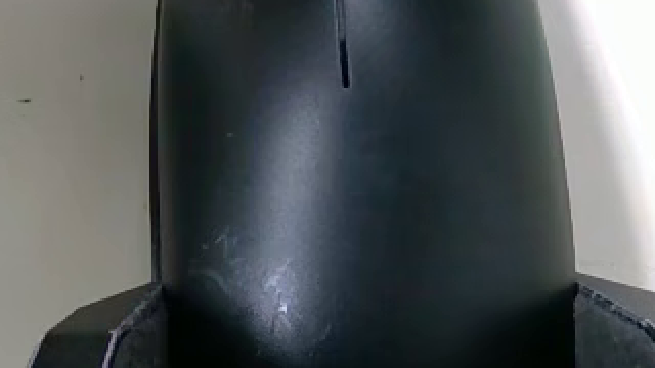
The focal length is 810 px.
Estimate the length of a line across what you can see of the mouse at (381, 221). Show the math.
True size ≈ 5.2 cm
Edge pixels: (156, 240), (568, 207)
Size in pixels = √((568 − 156)² + (240 − 207)²) = 413 px
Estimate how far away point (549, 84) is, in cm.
11.0
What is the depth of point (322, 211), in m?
0.09
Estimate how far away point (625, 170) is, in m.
0.13
